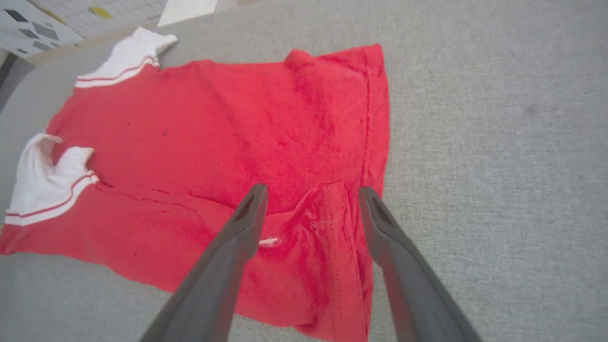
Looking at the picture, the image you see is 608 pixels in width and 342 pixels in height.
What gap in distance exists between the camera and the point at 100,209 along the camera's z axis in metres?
0.228

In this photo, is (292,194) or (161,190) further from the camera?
(161,190)

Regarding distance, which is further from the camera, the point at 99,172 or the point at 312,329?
the point at 99,172

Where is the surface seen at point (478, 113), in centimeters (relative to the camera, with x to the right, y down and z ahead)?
(13.1, -4.3, 17.3)

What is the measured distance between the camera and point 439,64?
194 millimetres

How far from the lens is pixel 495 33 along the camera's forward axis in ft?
0.628

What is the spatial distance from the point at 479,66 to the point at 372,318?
8.21 inches

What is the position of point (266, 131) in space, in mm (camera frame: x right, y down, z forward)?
(-34, -35, 212)

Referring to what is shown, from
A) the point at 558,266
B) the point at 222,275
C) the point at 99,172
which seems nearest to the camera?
the point at 222,275

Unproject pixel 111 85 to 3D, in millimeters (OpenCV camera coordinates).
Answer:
(-258, -113, 304)

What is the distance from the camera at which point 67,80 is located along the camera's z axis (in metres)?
0.362

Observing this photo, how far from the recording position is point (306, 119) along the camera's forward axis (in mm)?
206

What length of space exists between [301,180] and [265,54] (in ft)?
0.496

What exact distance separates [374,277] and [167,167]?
0.685ft

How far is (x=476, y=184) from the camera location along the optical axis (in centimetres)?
15.9

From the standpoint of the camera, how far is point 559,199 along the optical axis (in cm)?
14.5

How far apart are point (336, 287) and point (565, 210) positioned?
0.155 metres

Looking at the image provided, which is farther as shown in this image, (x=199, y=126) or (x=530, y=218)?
(x=199, y=126)

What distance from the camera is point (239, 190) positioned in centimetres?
20.1

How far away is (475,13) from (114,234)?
0.389 meters

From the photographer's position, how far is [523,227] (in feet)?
0.479

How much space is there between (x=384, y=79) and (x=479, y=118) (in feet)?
0.255

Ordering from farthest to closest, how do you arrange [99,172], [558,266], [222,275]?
1. [99,172]
2. [558,266]
3. [222,275]
